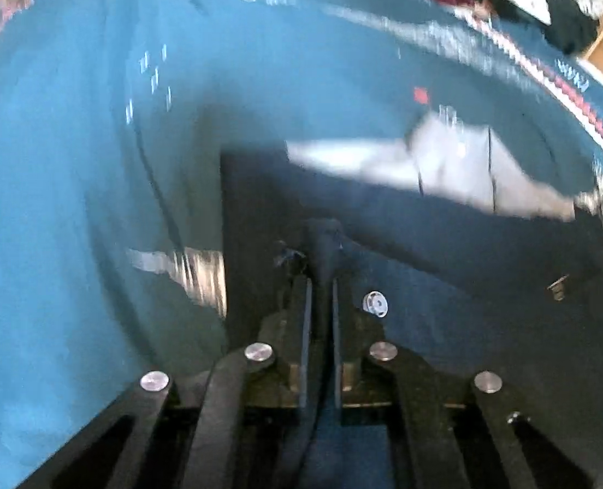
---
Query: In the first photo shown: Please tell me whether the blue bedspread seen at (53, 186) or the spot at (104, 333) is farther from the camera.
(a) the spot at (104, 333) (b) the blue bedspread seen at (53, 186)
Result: b
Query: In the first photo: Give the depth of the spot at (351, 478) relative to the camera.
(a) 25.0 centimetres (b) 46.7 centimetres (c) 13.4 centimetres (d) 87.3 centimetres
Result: c
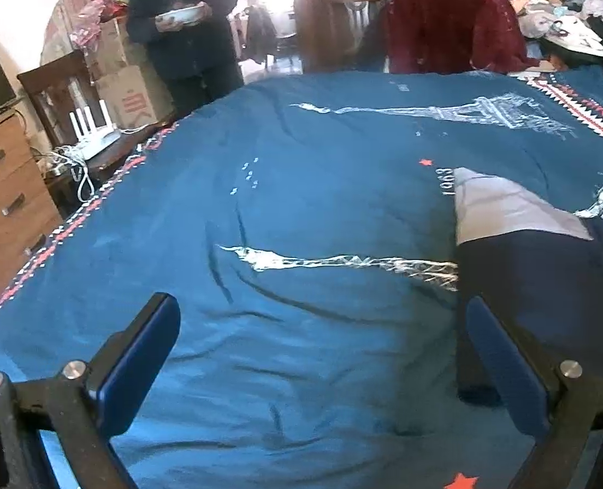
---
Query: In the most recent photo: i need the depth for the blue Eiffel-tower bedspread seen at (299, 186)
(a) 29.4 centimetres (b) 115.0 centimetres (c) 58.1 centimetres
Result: c
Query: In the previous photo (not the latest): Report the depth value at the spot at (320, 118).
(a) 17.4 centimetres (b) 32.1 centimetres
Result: b
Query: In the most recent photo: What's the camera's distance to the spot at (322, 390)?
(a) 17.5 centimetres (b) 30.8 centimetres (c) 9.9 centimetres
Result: b
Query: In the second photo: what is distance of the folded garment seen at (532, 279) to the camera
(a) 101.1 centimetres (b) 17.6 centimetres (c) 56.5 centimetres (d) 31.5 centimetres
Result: d
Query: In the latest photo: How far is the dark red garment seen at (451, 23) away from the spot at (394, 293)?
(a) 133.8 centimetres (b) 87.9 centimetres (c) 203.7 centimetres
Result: a
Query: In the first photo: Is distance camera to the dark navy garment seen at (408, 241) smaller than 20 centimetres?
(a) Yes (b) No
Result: b
